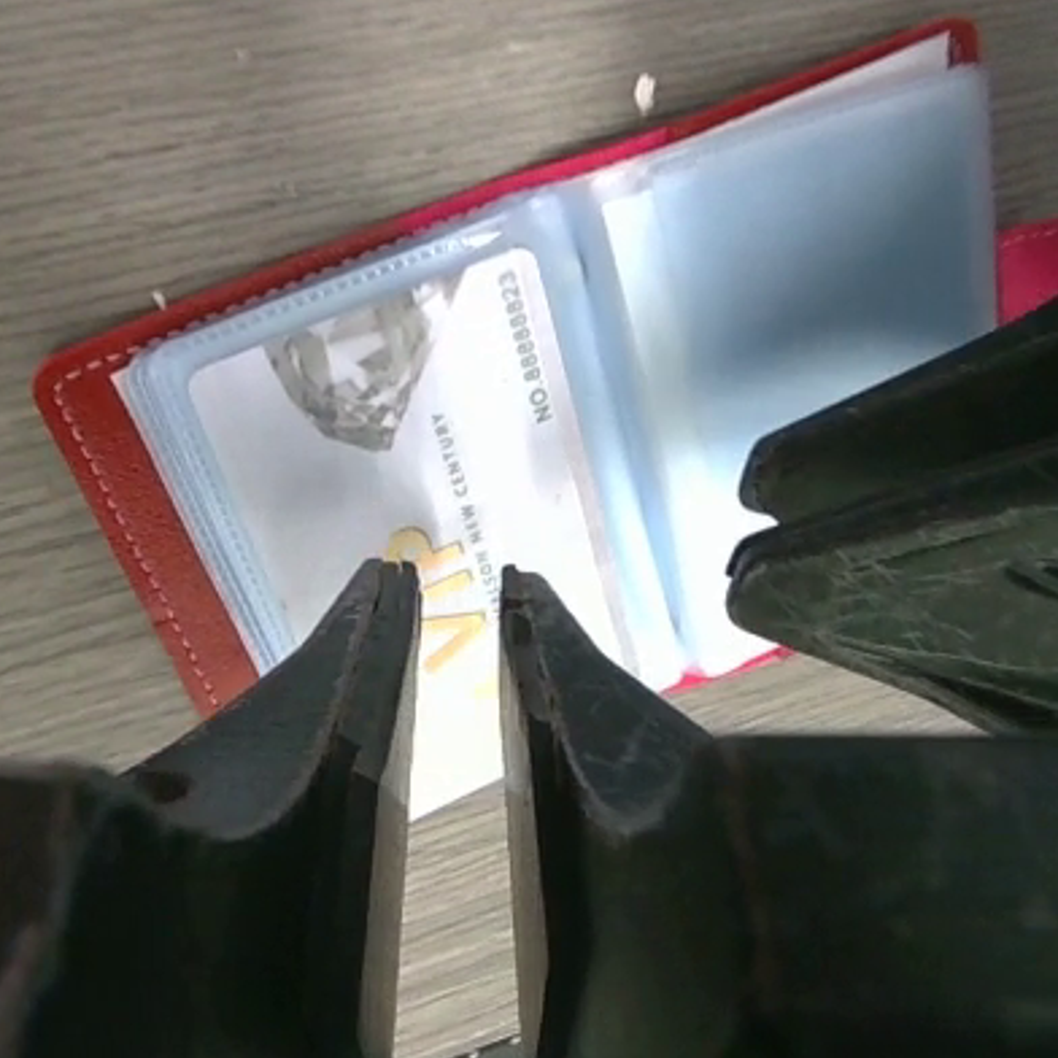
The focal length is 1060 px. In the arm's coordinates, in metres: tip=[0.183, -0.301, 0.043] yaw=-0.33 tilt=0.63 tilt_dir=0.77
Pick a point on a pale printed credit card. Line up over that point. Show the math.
Pale printed credit card: at (406, 427)
Spot straight below the gripper: (415, 544)
Offset right in the image ≈ -0.001 m
Offset up in the image ≈ 0.020 m
Image right, in the arm's axes = (cos(yaw), sin(yaw)) = (cos(-0.33), sin(-0.33)) = (0.946, -0.324)
Image up, in the arm's axes = (-sin(yaw), cos(yaw)) = (0.324, 0.946)
Move = offset right × image right + offset up × image up = -0.001 × (0.946, -0.324) + 0.020 × (0.324, 0.946) = (0.006, 0.019) m
Target = tip + move = (0.183, -0.301) + (0.006, 0.019) = (0.189, -0.282) m
Length of the move = √(0.006² + 0.019²) = 0.01992 m
Lined up before the move (within 0.02 m)? 0.01992 < 0.02, so yes
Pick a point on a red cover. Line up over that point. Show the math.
Red cover: at (106, 454)
Spot straight below the gripper: (415, 544)
Offset right in the image ≈ -0.045 m
Offset up in the image ≈ 0.016 m
Image right, in the arm's axes = (cos(yaw), sin(yaw)) = (cos(-0.33), sin(-0.33)) = (0.946, -0.324)
Image up, in the arm's axes = (-sin(yaw), cos(yaw)) = (0.324, 0.946)
Move = offset right × image right + offset up × image up = -0.045 × (0.946, -0.324) + 0.016 × (0.324, 0.946) = (-0.037, 0.030) m
Target = tip + move = (0.183, -0.301) + (-0.037, 0.030) = (0.146, -0.271) m
Length of the move = √((-0.037)² + 0.030²) = 0.048 m
Lined up before the move (within 0.02 m)? 0.048 ≥ 0.02, so no
